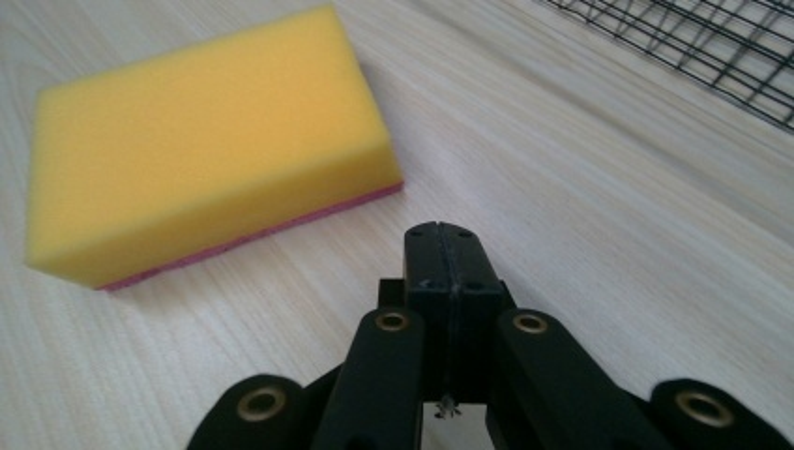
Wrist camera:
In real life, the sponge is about 10.9 cm long.
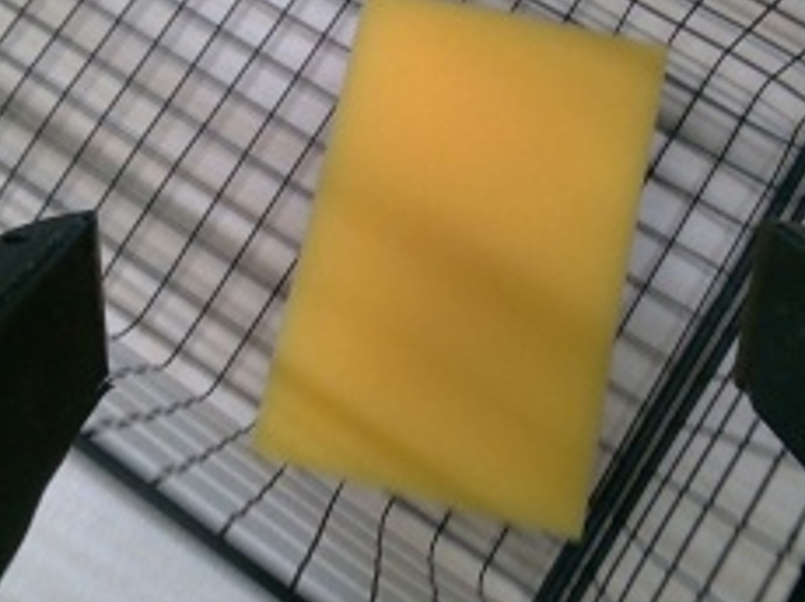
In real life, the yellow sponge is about 10.1 cm long.
